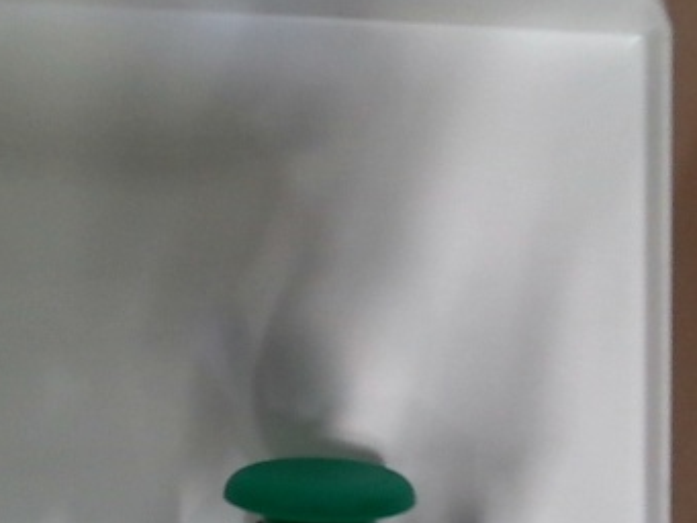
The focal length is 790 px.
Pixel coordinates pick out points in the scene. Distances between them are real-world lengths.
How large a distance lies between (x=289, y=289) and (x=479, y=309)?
0.151 feet

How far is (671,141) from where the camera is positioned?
263 millimetres

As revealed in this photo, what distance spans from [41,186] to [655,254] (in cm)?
14.7

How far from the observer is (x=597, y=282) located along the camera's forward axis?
0.194 metres

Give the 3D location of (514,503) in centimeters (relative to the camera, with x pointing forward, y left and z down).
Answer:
(18.8, -4.1, 6.0)

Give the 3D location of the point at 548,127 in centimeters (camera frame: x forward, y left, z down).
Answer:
(19.6, -4.9, -3.2)

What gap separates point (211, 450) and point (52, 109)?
84 millimetres

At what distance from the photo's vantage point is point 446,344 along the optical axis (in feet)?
0.622

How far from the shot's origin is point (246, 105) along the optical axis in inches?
7.41

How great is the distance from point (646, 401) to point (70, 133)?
15.2 cm

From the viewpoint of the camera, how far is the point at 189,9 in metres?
0.188

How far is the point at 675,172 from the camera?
26.2 centimetres

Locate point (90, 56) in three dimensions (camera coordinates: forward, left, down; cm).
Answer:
(18.6, 5.7, -4.5)

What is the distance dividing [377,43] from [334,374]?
0.258ft

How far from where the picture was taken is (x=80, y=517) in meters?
0.177

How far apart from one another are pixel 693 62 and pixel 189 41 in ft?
0.560

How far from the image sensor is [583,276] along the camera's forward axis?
194mm

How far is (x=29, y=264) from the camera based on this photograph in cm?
18.0
